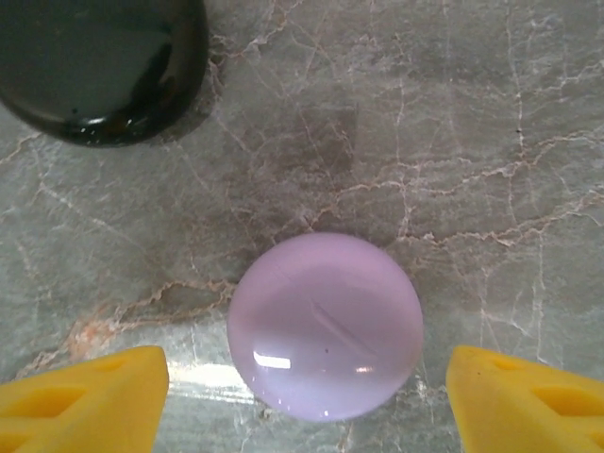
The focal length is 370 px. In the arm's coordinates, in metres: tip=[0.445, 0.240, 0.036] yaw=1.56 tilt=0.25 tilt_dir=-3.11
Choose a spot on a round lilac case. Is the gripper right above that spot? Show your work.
Round lilac case: at (326, 326)
Where the gripper would land: (307, 362)
Gap right in the picture ≈ 0.004 m
Gap up in the picture ≈ 0.013 m
Picture right, in the arm's axes = (cos(yaw), sin(yaw)) = (cos(1.56), sin(1.56)) = (0.011, 1.000)
Picture up, in the arm's axes = (-sin(yaw), cos(yaw)) = (-1.000, 0.011)
Move = gap right × picture right + gap up × picture up = 0.004 × (0.011, 1.000) + 0.013 × (-1.000, 0.011) = (-0.013, 0.004) m
New position = tip + move = (0.445, 0.240) + (-0.013, 0.004) = (0.432, 0.244) m
Length of the move = √((-0.013)² + 0.004²) = 0.014 m
Lined up (within 0.02 m)? 0.014 < 0.02, so yes
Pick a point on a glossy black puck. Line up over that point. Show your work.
Glossy black puck: at (99, 66)
Where the gripper would land: (307, 362)
Gap right in the picture ≈ -0.042 m
Gap up in the picture ≈ 0.070 m
Picture right, in the arm's axes = (cos(yaw), sin(yaw)) = (cos(1.56), sin(1.56)) = (0.011, 1.000)
Picture up, in the arm's axes = (-sin(yaw), cos(yaw)) = (-1.000, 0.011)
Move = gap right × picture right + gap up × picture up = -0.042 × (0.011, 1.000) + 0.070 × (-1.000, 0.011) = (-0.070, -0.041) m
New position = tip + move = (0.445, 0.240) + (-0.070, -0.041) = (0.375, 0.199) m
Length of the move = √((-0.070)² + (-0.041)²) = 0.081 m
Already lined up (within 0.02 m)? 0.081 ≥ 0.02, so no
